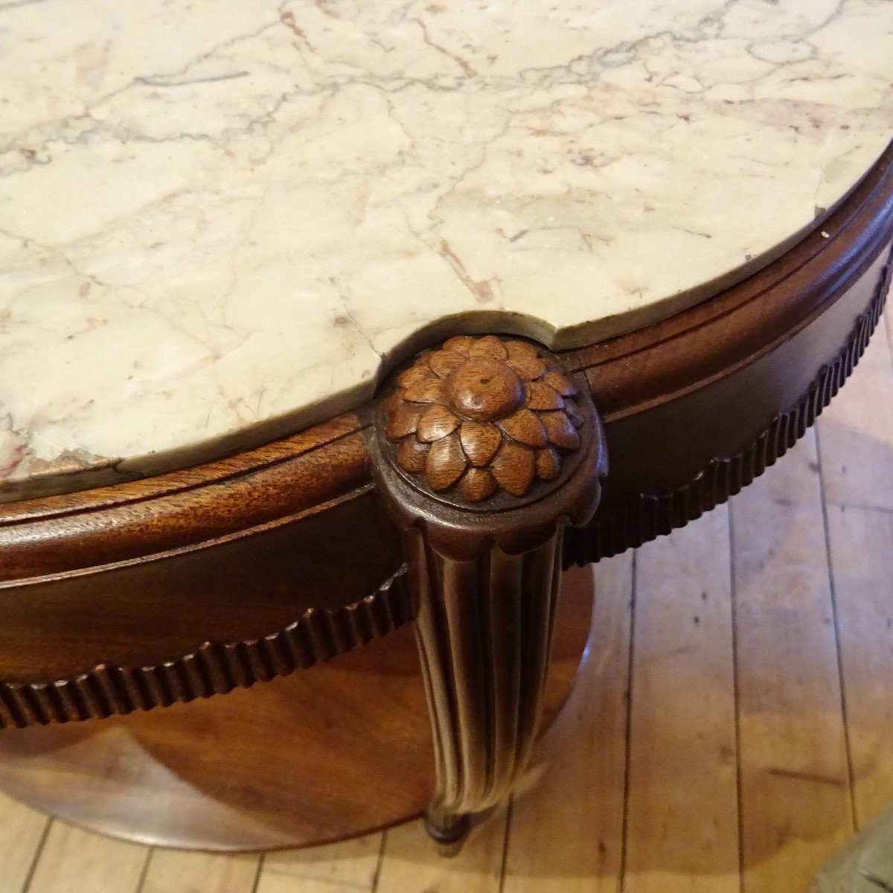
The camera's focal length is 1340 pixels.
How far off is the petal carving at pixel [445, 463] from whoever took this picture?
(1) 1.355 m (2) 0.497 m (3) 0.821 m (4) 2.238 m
(2) 0.497 m
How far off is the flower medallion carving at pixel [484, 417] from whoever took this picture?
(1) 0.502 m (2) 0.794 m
(1) 0.502 m
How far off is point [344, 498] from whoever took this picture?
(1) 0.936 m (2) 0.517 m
(2) 0.517 m
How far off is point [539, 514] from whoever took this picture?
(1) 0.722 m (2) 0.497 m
(2) 0.497 m
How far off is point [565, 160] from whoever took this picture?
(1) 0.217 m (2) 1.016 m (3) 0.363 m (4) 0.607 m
(4) 0.607 m
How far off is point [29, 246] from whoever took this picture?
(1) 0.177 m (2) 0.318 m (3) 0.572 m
(3) 0.572 m
